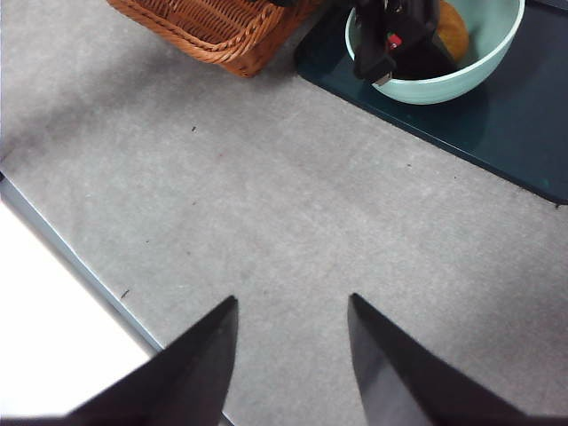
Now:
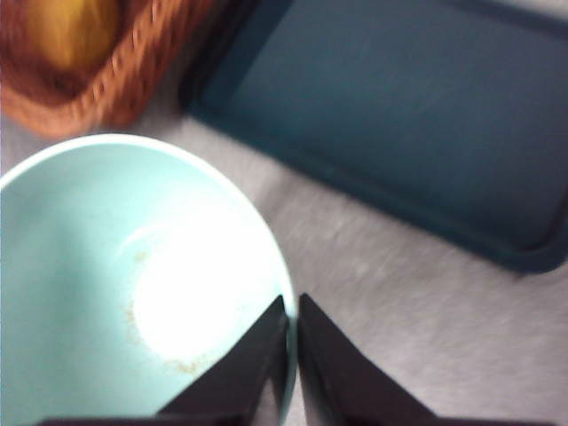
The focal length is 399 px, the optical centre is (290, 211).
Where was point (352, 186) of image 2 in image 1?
[426, 130]
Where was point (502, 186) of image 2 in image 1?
[550, 139]
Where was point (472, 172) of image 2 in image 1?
[526, 127]
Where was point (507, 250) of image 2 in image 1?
[549, 184]
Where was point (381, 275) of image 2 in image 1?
[442, 197]
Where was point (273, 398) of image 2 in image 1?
on the gripper
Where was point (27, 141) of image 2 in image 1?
[170, 81]
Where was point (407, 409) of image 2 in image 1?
on the gripper
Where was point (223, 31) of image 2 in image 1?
[334, 15]
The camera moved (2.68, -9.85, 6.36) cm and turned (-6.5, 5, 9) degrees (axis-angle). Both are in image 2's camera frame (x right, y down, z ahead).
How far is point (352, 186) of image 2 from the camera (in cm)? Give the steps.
In image 1: (426, 130)
Lens distortion: small
Corrected for the turn = (426, 130) rotated by (6.5, -5, -9) degrees = (374, 66)
Shift in y = 66 - 186 = -120 px
Pixels from centre = 66 - 211 = -145 px
Depth = (focal length * move down - pixels from centre * move ahead) / shift = (399 * (-9.85) - (-145) * 6.36) / (-120) = (-3930.15 - (-922.2)) / (-120) = -3007.95 / (-120) = 25.1 cm
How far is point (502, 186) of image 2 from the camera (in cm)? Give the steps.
In image 1: (550, 139)
Lens distortion: small
Corrected for the turn = (550, 139) rotated by (6.5, -5, -9) degrees = (493, 59)
Shift in y = 59 - 186 = -127 px
Pixels from centre = 59 - 211 = -152 px
Depth = (focal length * move down - pixels from centre * move ahead) / shift = (399 * (-9.85) - (-152) * 6.36) / (-127) = (-3930.15 - (-966.72)) / (-127) = -2963.43 / (-127) = 23.3 cm
